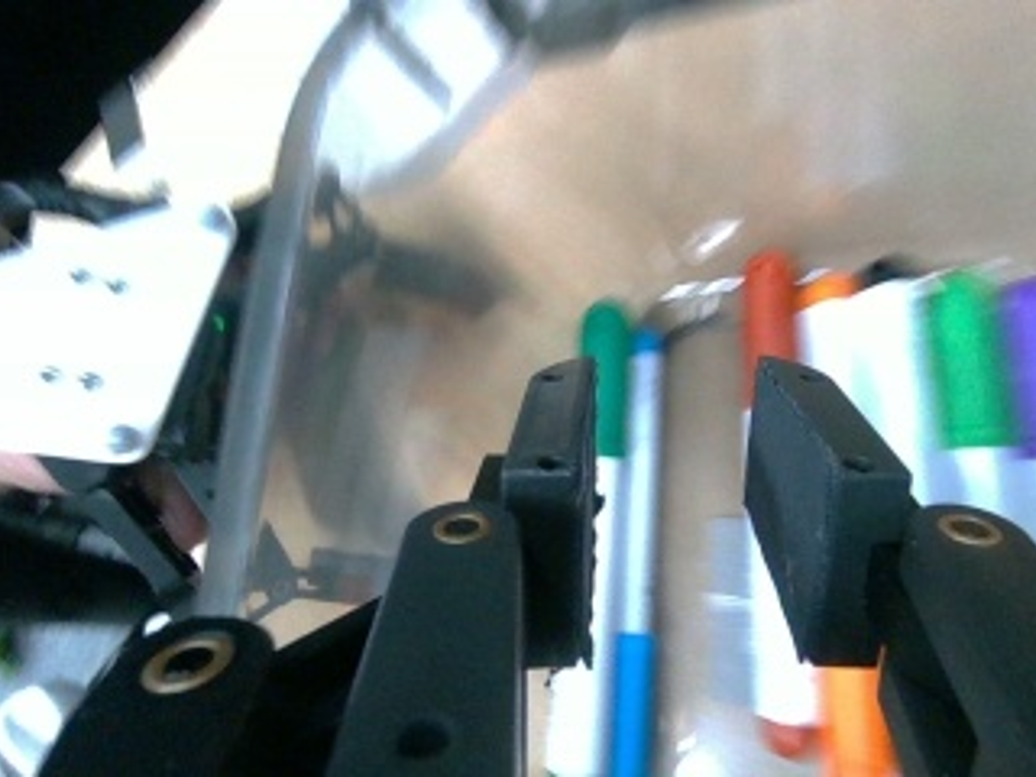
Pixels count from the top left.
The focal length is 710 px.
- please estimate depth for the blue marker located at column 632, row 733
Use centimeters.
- It's 19.1 centimeters away.
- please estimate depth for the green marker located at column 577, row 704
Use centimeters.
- It's 19.7 centimeters away.
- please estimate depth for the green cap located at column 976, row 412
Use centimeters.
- It's 17.2 centimeters away.
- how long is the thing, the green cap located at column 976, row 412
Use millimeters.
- Approximately 45 millimeters.
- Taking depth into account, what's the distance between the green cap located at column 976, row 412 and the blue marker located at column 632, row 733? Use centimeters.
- That's roughly 12.3 centimeters.
